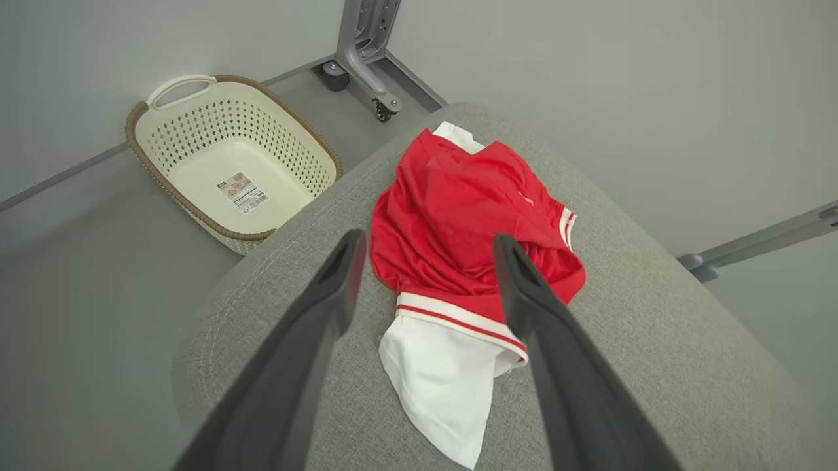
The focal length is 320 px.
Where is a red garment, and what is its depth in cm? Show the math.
Position in the image: (463, 197)
Endpoints: (378, 201), (584, 279)
Size in the image = √((584 − 378)² + (279 − 201)²) = 220 px
Real size ≈ 20.7 cm
Depth = focal length × real size / size in the image = 320 × 20.7 / 220 = 30.1 cm
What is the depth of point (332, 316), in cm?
7.5
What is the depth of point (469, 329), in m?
0.24
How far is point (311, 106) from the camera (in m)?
0.77
